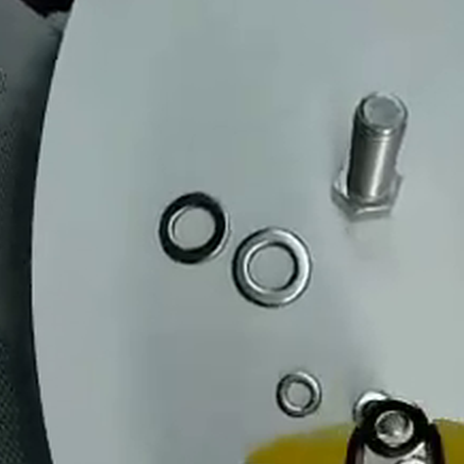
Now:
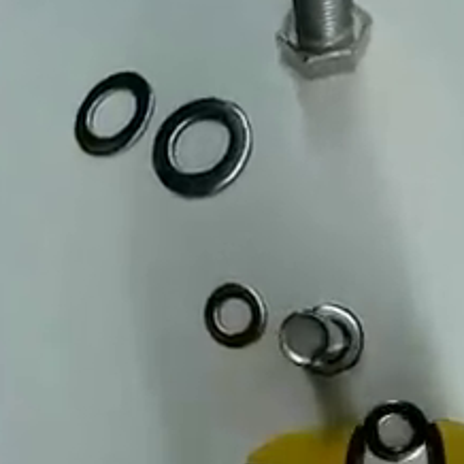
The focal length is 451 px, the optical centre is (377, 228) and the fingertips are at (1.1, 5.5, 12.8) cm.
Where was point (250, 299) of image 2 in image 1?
[309, 384]
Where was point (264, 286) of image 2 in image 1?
[320, 374]
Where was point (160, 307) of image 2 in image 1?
[239, 390]
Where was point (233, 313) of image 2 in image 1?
[296, 394]
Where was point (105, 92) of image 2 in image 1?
[184, 207]
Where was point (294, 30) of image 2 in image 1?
[345, 185]
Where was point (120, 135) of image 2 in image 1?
[201, 248]
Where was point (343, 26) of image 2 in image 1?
[384, 188]
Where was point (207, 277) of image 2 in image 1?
[276, 368]
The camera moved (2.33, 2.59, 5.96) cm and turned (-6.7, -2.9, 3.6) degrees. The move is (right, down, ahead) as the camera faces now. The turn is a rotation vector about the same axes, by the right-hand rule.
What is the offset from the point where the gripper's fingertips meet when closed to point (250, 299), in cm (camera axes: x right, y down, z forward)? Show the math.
In image 1: (309, 384)
Lens distortion: small
Corrected for the turn = (309, 384) rotated by (6.7, 2.9, -3.6) degrees = (342, 329)
Parallax in x = 342 − 250 = 92 px
Pixels from centre = 342 − 377 = -35 px
Depth = (focal length × move right − pixels from centre × move ahead) / parallax = (451 × 2.33 − (-35) × 5.96) / 92 = (1050.83 − (-208.6)) / 92 = 1259.43 / 92 = 13.7 cm
Right of the camera = (x − centre x) × depth / focal length = (250 − 377) × 13.7 / 451 = -3.9 cm
Down from the camera = (y − centre y) × depth / focal length = (299 − 228) × 13.7 / 451 = 2.2 cm
From the fingertips = (right, down, depth) − fingertips = (-3.9, 2.2, 13.7) − (1.1, 5.5, 12.8) = (-5.0, -3.3, 0.9) cm
Between the fingers? no
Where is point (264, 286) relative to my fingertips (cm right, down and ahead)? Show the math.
In image 1: (320, 374)
Lens distortion: small
Corrected for the turn = (320, 374) rotated by (6.7, 2.9, -3.6) degrees = (352, 320)
Parallax in x = 352 − 264 = 88 px
Pixels from centre = 352 − 377 = -25 px
Depth = (focal length × move right − pixels from centre × move ahead) / parallax = (451 × 2.33 − (-25) × 5.96) / 88 = (1050.83 − (-149)) / 88 = 1199.83 / 88 = 13.6 cm
Right of the camera = (x − centre x) × depth / focal length = (264 − 377) × 13.6 / 451 = -3.4 cm
Down from the camera = (y − centre y) × depth / focal length = (286 − 228) × 13.6 / 451 = 1.7 cm
From the fingertips = (right, down, depth) − fingertips = (-3.4, 1.7, 13.6) − (1.1, 5.5, 12.8) = (-4.5, -3.8, 0.8) cm
Between the fingers? no
